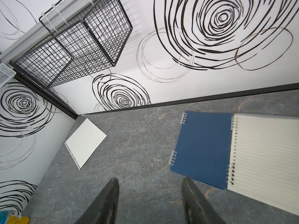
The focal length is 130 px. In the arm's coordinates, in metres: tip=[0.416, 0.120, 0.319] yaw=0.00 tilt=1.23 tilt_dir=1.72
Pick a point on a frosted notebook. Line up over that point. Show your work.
Frosted notebook: at (269, 161)
Going straight down, the gripper lands at: (199, 218)
Offset right in the image ~ 0.192 m
Offset up in the image ~ 0.097 m
Image right, in the arm's axes = (cos(yaw), sin(yaw)) = (cos(0.00), sin(0.00)) = (1.000, 0.000)
Image up, in the arm's axes = (-sin(yaw), cos(yaw)) = (0.000, 1.000)
Move = offset right * image right + offset up * image up = 0.192 * (1.000, 0.000) + 0.097 * (0.000, 1.000) = (0.192, 0.097) m
Goal = tip + move = (0.416, 0.120) + (0.192, 0.097) = (0.608, 0.217) m
Length of the move = sqrt(0.192**2 + 0.097**2) = 0.215 m
Already lined up (within 0.02 m)? 0.215 >= 0.02, so no
